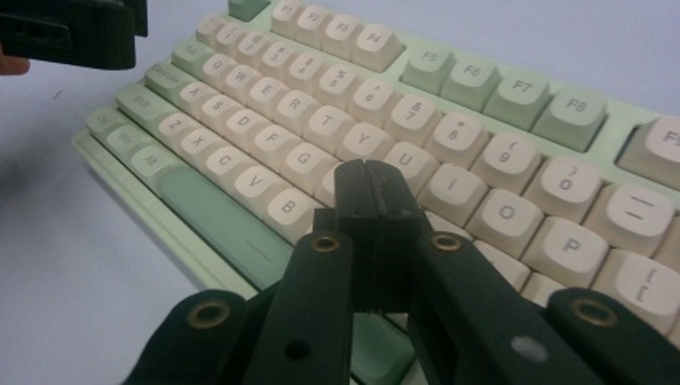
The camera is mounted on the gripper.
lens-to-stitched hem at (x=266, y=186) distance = can't see any stitched hem
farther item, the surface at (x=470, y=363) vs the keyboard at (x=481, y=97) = the keyboard at (x=481, y=97)
